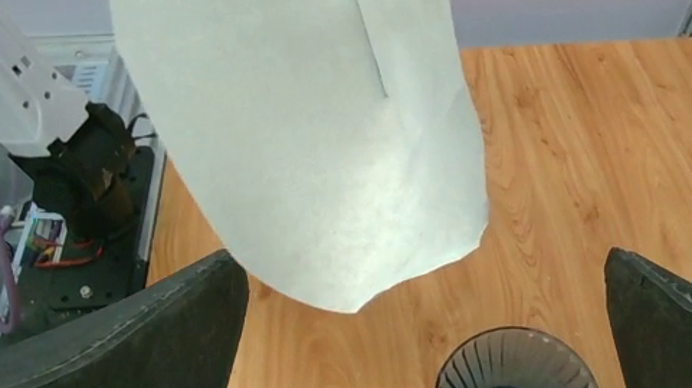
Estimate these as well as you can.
Fingertips: closer than 2.9 centimetres to the paper at (295, 69)? Answer: no
